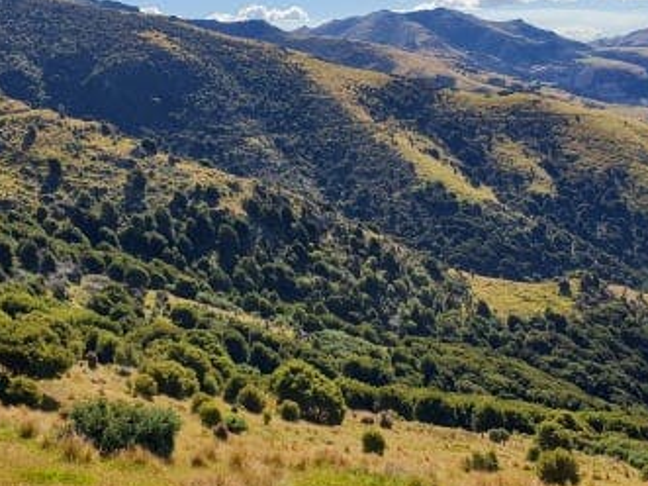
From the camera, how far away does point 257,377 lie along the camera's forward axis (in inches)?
2549

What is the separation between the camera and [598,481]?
27546 mm

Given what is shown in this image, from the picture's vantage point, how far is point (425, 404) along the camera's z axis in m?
71.7

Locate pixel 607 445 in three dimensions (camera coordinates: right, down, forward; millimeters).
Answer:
(18226, 13011, 55673)

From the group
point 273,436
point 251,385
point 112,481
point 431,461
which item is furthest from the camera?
point 251,385

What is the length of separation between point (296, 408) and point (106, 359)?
1445 centimetres

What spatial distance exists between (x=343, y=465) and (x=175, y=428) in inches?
180

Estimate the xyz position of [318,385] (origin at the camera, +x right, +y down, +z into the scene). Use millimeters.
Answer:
(-365, 8786, 53487)

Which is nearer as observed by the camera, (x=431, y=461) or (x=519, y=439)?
(x=431, y=461)

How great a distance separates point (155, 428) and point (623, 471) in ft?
80.1

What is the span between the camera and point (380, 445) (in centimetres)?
3604

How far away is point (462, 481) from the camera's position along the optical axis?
61.9 ft

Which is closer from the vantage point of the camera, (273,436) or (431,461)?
(431,461)

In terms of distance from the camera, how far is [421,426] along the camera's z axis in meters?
61.5

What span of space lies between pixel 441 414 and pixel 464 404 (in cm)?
346

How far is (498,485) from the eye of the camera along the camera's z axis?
16366 millimetres

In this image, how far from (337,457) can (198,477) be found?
7228 mm

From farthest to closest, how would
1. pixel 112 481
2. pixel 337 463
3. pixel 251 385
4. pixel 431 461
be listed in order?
pixel 251 385, pixel 431 461, pixel 337 463, pixel 112 481

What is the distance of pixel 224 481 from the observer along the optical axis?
1561 centimetres

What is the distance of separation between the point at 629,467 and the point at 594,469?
9.34m

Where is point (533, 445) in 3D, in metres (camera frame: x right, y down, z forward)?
(12.36, 11.96, 51.15)

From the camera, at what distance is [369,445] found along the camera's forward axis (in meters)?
36.1
